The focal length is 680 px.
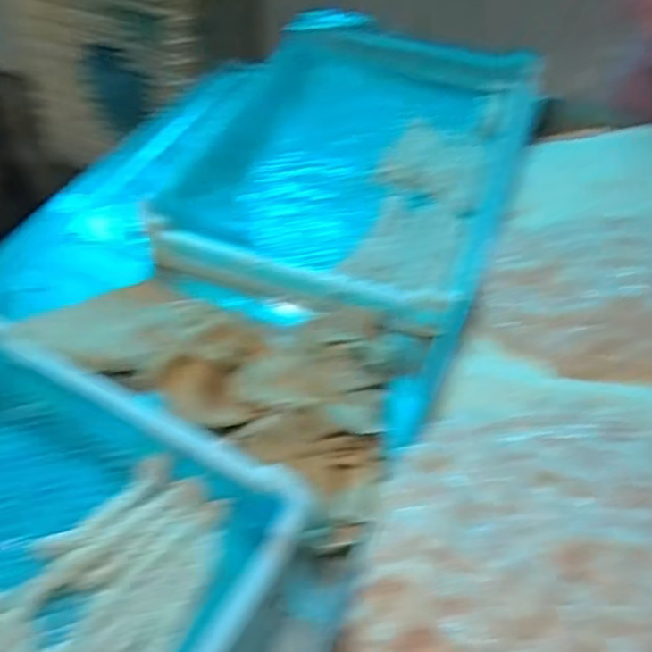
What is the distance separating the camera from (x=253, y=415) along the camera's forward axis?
615 millimetres

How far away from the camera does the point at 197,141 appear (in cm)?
98.9

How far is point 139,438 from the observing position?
58.7 centimetres

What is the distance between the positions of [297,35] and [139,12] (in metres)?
0.956

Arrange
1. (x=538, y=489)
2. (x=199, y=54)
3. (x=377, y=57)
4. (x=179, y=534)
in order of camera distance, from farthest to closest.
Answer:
(x=199, y=54) > (x=377, y=57) > (x=179, y=534) > (x=538, y=489)

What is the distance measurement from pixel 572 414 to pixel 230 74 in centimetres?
87.7

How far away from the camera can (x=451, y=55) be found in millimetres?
1196

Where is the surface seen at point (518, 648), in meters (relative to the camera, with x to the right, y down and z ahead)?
(0.117, 0.196, 0.410)

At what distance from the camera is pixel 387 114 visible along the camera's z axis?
3.476ft

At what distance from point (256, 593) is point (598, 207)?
0.510 meters

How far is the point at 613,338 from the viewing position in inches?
23.68

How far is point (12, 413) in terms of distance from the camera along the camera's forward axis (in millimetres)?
609

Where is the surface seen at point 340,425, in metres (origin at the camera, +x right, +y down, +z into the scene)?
(0.013, 0.087, 0.592)

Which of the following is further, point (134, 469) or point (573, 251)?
point (573, 251)

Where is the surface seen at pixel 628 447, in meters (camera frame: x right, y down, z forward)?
(0.227, 0.091, 0.508)

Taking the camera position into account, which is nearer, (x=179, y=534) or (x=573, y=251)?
(x=179, y=534)

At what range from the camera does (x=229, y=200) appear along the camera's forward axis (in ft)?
2.853

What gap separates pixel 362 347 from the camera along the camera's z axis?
2.245 ft

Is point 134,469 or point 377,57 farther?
point 377,57

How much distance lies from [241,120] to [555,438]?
2.353ft

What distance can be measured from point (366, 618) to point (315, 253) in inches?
17.84

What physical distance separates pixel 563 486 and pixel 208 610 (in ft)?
0.871

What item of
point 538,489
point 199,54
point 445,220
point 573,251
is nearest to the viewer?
point 538,489
